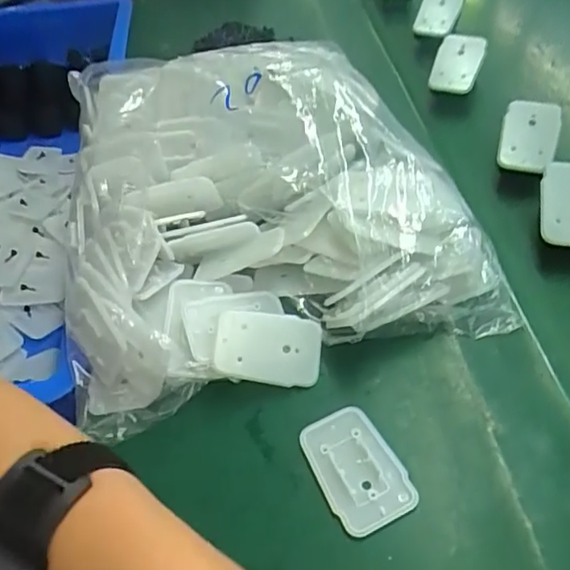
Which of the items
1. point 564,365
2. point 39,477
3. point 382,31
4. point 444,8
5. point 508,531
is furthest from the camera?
point 382,31

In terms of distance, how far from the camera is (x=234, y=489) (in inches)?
12.95

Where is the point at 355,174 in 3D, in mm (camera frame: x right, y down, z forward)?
(48, -76, 394)

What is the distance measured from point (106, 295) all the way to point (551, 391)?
0.28 metres

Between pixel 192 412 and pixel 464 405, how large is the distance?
165 millimetres

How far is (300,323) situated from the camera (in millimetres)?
369

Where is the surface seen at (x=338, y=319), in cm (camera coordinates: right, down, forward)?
(3.3, 2.1, 35.8)

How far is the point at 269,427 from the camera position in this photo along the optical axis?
1.143ft

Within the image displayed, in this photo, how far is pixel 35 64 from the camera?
2.332 ft

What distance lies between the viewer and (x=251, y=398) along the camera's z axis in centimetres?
35.9

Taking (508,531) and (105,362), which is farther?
(105,362)

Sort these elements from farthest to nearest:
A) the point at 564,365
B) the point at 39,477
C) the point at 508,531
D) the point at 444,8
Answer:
the point at 444,8
the point at 564,365
the point at 508,531
the point at 39,477

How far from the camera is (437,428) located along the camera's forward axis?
1.091 feet

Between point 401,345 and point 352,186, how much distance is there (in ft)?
0.36

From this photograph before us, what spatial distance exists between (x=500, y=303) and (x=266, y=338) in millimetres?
151

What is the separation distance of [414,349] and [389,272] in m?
0.05

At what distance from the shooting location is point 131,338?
14.11 inches

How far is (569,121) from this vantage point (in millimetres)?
449

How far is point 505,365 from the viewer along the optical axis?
1.148ft

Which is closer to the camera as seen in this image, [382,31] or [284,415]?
[284,415]

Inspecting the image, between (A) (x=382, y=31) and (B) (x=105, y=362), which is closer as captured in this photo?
(B) (x=105, y=362)

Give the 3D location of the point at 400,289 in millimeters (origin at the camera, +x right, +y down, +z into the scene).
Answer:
(72, 3, 358)

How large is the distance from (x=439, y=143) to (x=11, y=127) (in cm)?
52.6
